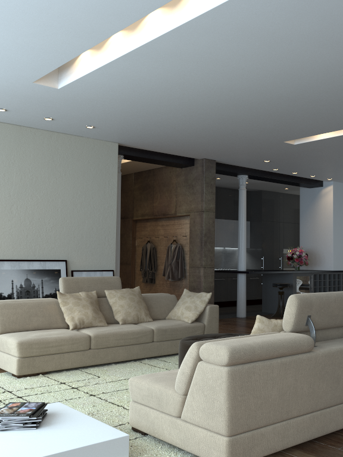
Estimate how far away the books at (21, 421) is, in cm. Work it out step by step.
Opposite edges: (0, 423), (47, 413)
Actual span: about 29.0 cm
Span in pixels = sqrt((47 - 0)^2 + (423 - 413)^2) = 48 px
Focal length: about 530 px
Distance from the camera = focal length * actual span / span in pixels = 530 * 29.0 / 48 = 320.2 cm
